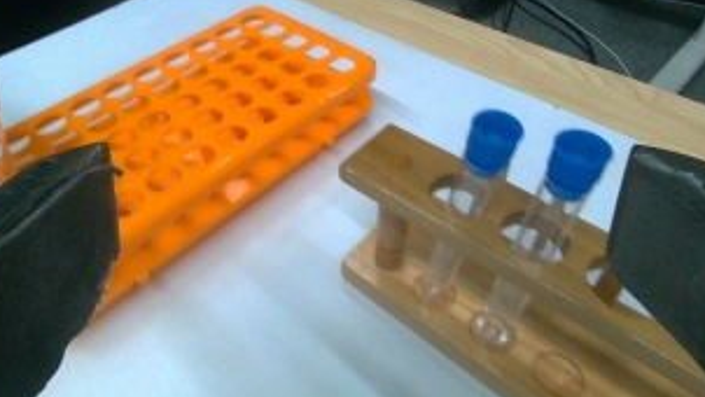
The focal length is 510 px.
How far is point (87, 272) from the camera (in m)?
0.077
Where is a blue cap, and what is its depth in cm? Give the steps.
Pixel: (493, 131)
Endpoints: (476, 169), (504, 113)
Size in pixels = √((504 − 476)² + (169 − 113)²) = 63 px
Real size ≈ 2.0 cm
Depth = focal length × real size ÷ size in pixels = 510 × 2.0 ÷ 63 = 16.2 cm
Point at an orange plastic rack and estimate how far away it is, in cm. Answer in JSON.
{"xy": [222, 110], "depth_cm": 29.9}
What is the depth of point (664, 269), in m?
0.076
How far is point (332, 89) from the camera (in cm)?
30.6
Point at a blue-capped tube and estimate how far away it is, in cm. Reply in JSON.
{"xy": [580, 152], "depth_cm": 15.0}
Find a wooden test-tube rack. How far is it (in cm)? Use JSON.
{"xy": [594, 360], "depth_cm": 21.1}
